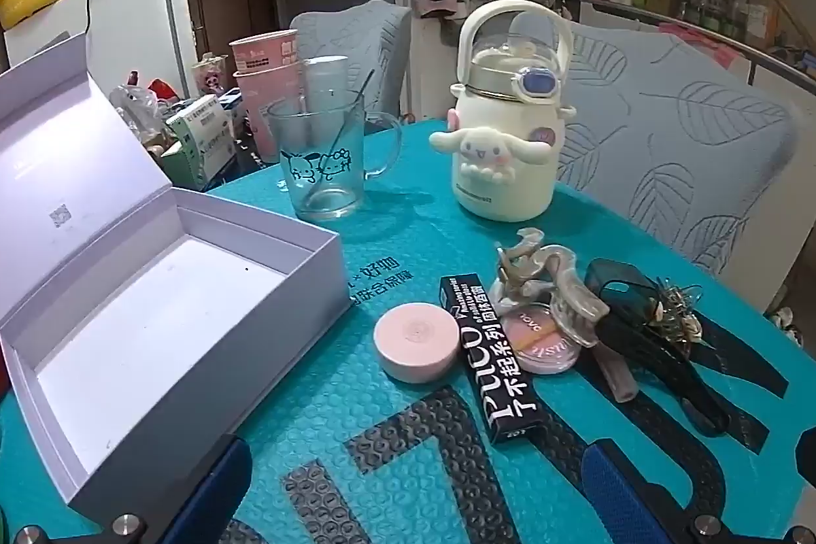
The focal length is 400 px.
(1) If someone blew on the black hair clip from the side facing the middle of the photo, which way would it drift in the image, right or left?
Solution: right
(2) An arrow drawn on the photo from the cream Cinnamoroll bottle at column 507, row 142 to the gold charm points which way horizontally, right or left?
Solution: right
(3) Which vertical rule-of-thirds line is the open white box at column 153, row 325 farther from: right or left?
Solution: right
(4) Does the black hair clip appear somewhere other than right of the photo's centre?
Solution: no
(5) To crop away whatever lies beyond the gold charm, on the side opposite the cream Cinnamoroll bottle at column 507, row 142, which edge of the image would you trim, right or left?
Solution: right
